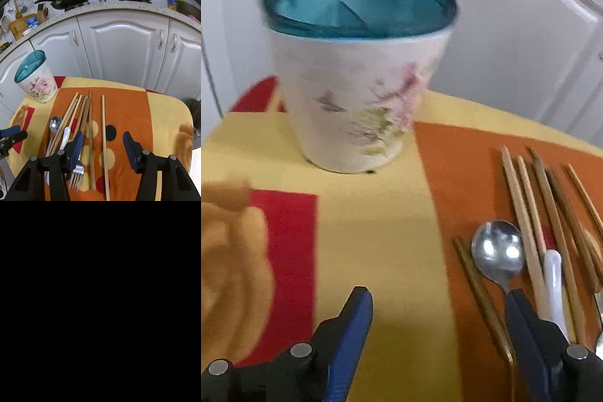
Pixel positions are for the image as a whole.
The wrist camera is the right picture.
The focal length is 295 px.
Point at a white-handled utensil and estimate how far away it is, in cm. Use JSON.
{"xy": [554, 290], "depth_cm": 18.4}
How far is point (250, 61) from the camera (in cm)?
47.3
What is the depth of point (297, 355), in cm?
7.3
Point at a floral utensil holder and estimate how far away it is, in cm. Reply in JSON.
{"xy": [358, 104], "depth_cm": 14.4}
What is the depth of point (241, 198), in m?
0.173
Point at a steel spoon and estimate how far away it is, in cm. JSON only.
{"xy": [498, 249], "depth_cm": 18.2}
